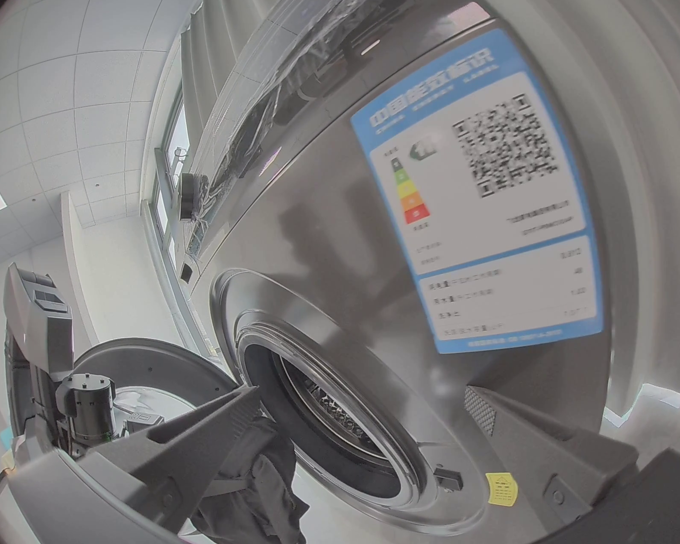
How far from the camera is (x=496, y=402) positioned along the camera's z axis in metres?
0.067

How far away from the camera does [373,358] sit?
12.1cm

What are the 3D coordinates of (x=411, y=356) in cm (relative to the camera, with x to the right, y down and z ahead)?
(3.5, 4.2, 10.1)

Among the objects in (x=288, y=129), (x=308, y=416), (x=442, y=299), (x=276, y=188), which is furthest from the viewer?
(x=308, y=416)

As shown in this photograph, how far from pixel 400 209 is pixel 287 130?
0.075m

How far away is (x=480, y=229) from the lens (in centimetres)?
6.5

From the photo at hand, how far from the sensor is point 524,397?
66 millimetres

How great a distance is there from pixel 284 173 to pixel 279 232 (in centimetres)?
3.6

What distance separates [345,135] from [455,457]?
0.197m

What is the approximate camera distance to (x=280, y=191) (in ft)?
0.406

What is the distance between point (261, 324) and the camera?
0.747ft

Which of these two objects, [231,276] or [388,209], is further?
[231,276]

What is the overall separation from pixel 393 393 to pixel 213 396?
38.0 centimetres

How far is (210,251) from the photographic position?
0.763 feet

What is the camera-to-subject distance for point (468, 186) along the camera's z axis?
2.48 inches

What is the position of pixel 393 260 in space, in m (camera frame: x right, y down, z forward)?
(0.022, -0.005, 0.091)

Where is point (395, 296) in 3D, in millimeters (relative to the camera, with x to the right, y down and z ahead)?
(24, 11, 96)

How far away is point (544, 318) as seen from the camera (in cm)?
5.6

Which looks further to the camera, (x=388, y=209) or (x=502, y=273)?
(x=388, y=209)

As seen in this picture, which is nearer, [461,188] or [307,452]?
[461,188]

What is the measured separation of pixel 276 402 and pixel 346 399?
28.2 centimetres

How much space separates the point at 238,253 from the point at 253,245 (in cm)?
3.3

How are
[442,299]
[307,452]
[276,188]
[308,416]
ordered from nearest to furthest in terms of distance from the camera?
[442,299]
[276,188]
[307,452]
[308,416]
